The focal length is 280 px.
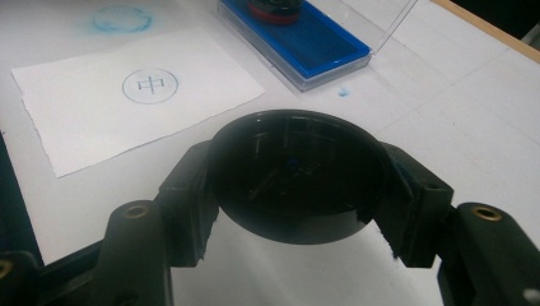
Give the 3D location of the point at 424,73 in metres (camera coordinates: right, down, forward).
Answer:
(0.158, -0.081, 0.280)

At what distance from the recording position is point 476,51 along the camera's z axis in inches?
12.82

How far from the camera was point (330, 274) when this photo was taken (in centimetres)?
14.8

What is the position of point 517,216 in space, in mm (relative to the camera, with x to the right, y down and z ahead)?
(173, 44, 192)

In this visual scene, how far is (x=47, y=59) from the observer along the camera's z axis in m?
0.207

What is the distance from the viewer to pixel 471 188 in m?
0.200

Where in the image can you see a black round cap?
(299, 174)

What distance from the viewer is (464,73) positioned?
0.292 meters

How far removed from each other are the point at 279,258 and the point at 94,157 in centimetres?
12.4

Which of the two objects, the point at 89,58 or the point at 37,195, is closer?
the point at 37,195

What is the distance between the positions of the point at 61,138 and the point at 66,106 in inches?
1.10

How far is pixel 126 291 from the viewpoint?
4.8 centimetres

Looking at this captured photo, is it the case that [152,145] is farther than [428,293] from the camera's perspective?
Yes

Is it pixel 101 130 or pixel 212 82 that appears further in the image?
pixel 212 82

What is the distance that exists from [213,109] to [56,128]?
0.099 meters

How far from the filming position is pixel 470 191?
0.198m

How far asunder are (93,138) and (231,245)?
0.111m

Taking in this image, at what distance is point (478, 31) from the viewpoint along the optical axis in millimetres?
359
